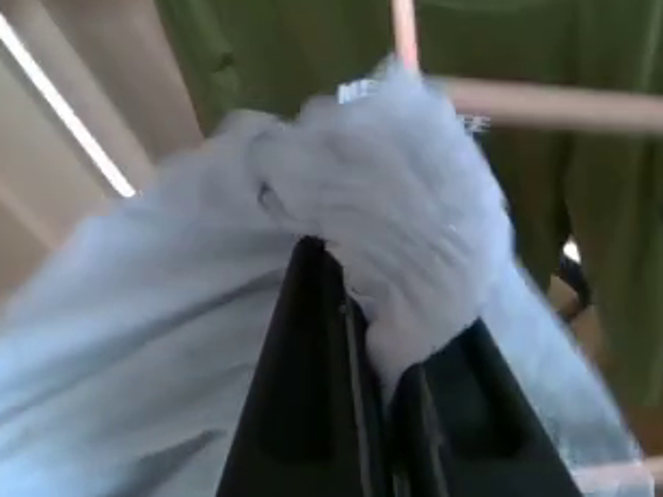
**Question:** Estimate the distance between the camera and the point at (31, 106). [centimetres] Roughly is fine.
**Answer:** 71 cm.

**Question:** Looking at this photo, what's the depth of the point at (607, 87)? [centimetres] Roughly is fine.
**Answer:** 60 cm.

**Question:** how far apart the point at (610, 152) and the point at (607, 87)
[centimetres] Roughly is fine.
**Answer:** 7 cm.

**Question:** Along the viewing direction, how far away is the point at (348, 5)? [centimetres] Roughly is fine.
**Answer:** 68 cm.

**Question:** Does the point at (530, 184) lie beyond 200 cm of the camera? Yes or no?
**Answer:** No.

